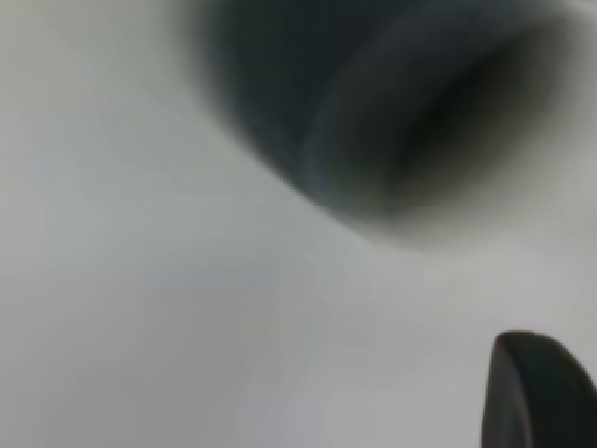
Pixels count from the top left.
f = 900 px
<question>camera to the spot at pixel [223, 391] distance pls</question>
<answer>0.426m</answer>
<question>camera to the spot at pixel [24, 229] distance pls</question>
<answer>0.312m</answer>
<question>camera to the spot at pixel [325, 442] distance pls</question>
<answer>0.495m</answer>
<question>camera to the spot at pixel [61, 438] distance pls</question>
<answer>0.388m</answer>
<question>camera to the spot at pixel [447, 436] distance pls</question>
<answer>0.554m</answer>
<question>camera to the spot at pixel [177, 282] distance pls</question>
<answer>0.366m</answer>
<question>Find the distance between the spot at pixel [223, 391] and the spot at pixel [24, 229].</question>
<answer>0.150m</answer>
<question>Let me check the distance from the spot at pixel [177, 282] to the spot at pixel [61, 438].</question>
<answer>0.089m</answer>
